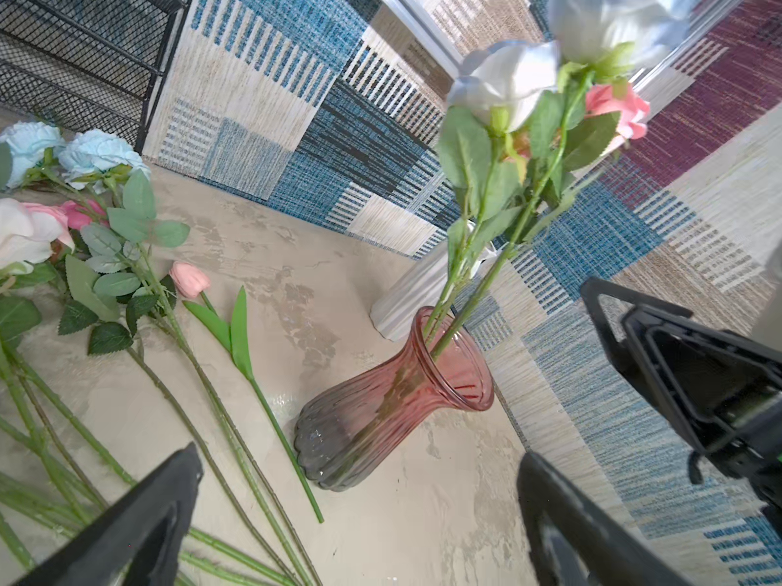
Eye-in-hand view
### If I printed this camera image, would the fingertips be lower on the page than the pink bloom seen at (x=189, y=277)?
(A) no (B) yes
B

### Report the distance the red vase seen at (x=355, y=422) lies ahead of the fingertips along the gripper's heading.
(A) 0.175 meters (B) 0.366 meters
A

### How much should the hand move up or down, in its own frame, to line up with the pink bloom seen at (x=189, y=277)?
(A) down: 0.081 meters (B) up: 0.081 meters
A

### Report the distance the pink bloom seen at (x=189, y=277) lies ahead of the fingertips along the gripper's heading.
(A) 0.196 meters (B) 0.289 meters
B

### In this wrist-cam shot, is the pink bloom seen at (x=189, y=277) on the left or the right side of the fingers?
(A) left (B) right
A

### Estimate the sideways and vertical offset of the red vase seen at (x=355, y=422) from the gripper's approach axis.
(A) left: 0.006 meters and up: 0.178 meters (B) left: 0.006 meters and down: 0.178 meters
B

